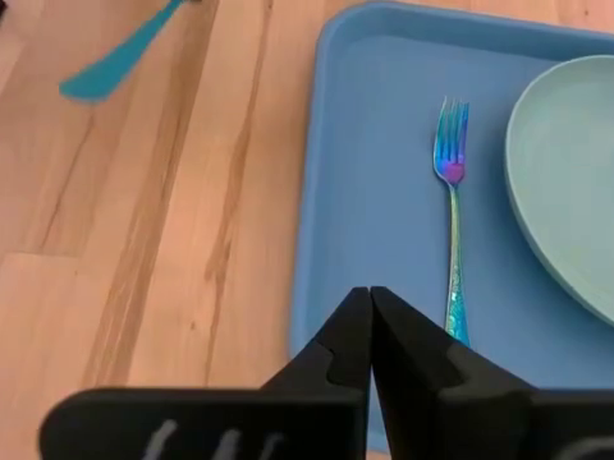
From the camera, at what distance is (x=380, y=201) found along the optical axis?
30.2 cm

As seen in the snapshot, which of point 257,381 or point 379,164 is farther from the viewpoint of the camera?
point 379,164

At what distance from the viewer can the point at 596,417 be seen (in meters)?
0.033

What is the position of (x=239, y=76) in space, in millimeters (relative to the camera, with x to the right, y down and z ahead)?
(-54, -126, 340)

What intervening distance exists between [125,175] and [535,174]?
12.05 inches

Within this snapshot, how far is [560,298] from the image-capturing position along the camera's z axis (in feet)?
0.921

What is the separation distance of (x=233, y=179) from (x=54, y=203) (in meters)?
0.121

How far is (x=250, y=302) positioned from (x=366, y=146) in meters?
0.148

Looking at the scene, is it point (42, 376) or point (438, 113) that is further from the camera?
point (438, 113)

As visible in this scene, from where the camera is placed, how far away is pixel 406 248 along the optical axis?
28.9 cm

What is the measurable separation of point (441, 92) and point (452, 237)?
133 mm

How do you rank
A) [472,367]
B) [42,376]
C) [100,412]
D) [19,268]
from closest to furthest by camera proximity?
[100,412], [472,367], [42,376], [19,268]

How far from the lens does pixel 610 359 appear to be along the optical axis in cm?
26.5

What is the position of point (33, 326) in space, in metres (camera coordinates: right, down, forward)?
(-0.165, 0.058, 0.256)

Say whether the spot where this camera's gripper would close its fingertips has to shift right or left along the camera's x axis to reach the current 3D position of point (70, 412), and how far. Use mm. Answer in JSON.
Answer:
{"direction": "left", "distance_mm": 36}

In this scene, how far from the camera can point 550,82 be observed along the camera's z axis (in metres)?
0.319

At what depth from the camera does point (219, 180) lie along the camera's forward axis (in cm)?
30.2

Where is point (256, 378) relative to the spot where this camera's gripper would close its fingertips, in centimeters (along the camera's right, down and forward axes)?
(-4.6, 7.1, 14.3)

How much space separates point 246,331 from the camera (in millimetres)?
262

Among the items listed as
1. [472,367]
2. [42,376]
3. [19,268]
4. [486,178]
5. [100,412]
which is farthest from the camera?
[486,178]

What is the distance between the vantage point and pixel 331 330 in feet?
0.252

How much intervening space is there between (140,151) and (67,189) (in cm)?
5.5

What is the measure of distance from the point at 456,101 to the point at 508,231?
0.395 feet

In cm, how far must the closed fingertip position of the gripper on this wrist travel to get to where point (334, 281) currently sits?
16.8

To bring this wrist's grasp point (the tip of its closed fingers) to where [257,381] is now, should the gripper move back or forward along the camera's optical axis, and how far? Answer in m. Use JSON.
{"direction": "forward", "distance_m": 0.142}

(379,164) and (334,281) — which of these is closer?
(334,281)

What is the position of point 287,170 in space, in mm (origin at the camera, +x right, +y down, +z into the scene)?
(-14, -44, 309)
